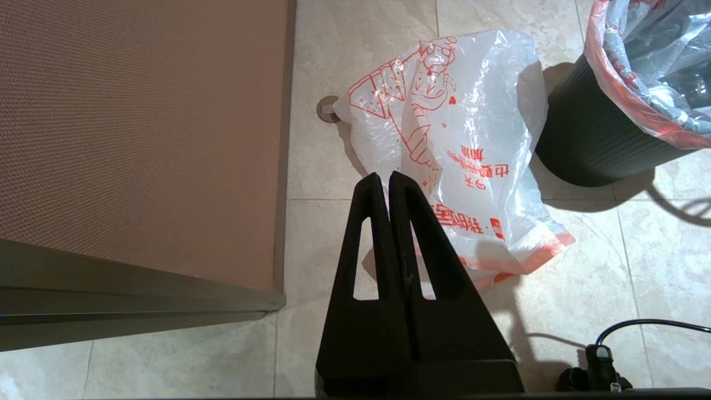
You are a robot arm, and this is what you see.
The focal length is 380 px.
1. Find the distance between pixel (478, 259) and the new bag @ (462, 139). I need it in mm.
roughly 217 mm
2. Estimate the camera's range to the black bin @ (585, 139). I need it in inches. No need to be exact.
roughly 23 in
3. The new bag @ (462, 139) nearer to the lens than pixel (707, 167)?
yes
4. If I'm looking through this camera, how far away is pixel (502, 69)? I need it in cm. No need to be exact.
roughly 66 cm
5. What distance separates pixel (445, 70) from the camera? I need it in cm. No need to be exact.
roughly 63 cm
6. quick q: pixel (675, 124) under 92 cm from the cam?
yes
